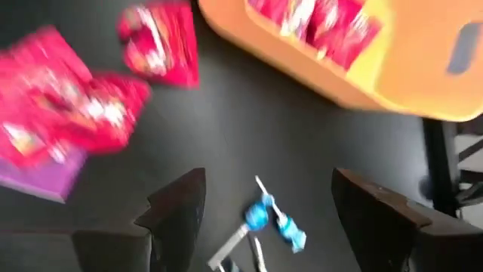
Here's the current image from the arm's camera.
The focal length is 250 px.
If the camera panned right, would the yellow plastic bin located at (398, 80)'s distance from the centre of the view grow?
a) yes b) no
b)
Which way should the gripper drift, left or right, to bump into the red packet located at (155, 26)?
a) left b) right
a)
If you push the yellow plastic bin located at (398, 80) toward the centre of the photo, on which side of it are you, left or right?
a) right b) left
a)
To shove the red packet located at (155, 26) toward the middle of the image, which side of it do you press on, left or right?
a) right b) left
b)
